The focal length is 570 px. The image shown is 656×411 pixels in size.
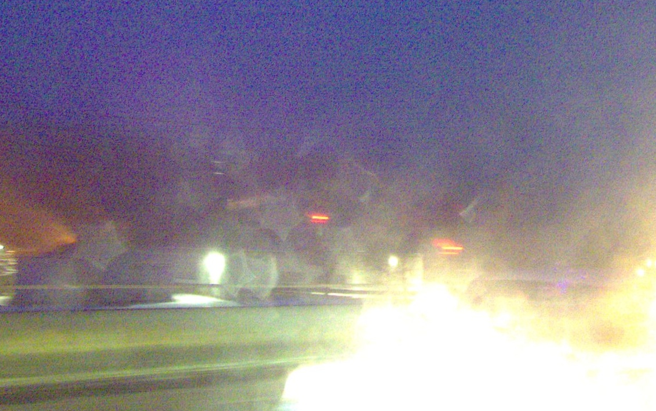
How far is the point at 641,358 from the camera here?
3149mm

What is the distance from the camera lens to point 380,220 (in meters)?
47.9

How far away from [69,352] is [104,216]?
38.6m

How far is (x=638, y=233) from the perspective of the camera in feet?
196

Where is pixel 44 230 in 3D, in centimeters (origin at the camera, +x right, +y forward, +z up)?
(-2005, 4054, -177)

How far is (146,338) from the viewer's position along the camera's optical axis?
24.6ft

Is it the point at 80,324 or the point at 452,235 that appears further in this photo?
the point at 452,235

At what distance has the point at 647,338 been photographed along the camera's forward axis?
3571 millimetres

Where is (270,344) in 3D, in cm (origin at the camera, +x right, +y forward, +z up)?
(-84, 827, -197)

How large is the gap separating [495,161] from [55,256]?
1009 inches

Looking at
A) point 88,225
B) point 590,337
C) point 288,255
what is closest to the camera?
point 590,337

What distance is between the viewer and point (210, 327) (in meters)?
7.93

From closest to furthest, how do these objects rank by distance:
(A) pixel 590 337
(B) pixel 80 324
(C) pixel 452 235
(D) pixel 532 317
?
1. (A) pixel 590 337
2. (D) pixel 532 317
3. (B) pixel 80 324
4. (C) pixel 452 235

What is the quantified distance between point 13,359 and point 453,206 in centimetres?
822

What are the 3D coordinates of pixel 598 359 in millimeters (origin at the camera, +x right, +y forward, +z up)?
(1484, 3061, -808)

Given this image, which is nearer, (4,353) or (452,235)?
(4,353)

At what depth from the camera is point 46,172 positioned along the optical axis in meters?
43.1

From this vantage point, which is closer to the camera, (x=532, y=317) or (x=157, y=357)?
(x=532, y=317)

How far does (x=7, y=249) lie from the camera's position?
38.9 meters

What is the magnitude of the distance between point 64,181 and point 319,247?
3211cm

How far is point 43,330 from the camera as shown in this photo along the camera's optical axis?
6886mm

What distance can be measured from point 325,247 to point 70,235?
103 ft

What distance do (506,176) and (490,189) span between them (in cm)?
69
